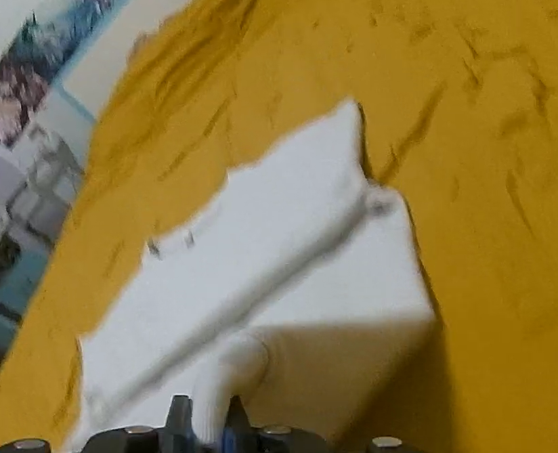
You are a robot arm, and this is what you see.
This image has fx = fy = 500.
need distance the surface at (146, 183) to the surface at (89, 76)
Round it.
about 1.02 metres
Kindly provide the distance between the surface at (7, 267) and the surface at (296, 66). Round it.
about 1.71 metres
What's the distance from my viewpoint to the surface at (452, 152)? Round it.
about 0.36 metres
